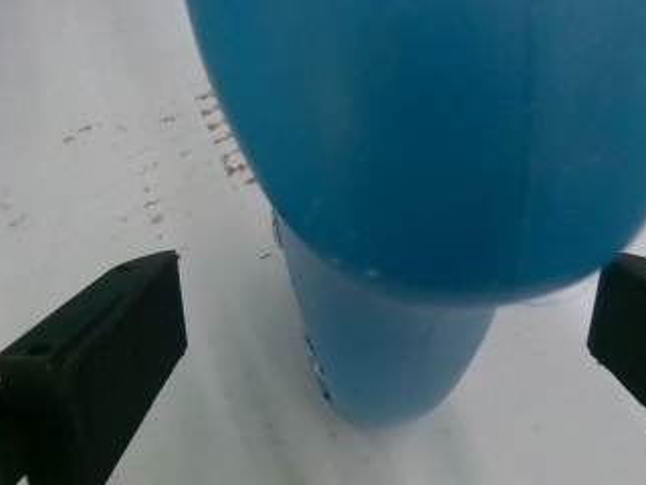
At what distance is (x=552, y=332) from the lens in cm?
17.9

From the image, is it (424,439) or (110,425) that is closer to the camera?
(110,425)

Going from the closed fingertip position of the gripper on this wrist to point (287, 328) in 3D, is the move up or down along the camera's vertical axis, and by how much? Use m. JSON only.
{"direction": "down", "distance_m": 0.030}

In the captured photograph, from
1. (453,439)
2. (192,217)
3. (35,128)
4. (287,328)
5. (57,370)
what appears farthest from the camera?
(35,128)

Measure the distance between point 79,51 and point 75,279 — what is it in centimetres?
15.6

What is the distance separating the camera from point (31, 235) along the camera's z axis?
215mm

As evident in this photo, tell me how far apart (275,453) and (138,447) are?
0.052m

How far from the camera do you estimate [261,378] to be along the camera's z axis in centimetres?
17.8

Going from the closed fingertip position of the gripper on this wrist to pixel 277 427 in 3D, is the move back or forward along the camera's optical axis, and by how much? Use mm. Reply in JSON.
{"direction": "forward", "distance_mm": 57}

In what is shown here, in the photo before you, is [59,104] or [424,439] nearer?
[424,439]

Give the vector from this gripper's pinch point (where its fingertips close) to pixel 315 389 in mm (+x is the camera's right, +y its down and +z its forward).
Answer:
(-17, 52, 64)

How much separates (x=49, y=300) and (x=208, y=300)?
7.1 cm

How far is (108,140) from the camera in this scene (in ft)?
0.786

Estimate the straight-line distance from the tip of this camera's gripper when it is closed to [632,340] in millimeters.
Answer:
56

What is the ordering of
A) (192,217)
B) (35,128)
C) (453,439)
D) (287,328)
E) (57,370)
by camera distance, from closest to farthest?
(57,370) < (453,439) < (287,328) < (192,217) < (35,128)

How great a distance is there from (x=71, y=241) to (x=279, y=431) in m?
0.132

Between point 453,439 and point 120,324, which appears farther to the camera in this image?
point 453,439

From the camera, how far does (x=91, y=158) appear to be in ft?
0.769

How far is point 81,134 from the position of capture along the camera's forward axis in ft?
0.795

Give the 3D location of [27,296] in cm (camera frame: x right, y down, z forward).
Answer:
(-13.1, 2.4, 20.0)

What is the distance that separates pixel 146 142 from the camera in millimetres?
237

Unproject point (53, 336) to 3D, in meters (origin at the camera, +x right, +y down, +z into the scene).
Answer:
(-0.038, 0.013, 0.063)

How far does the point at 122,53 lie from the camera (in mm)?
271

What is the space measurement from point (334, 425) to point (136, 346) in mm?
112

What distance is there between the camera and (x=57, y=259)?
0.208 meters

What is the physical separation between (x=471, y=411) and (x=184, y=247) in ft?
0.468

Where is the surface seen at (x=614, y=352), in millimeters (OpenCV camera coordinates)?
(58, 22, 84)
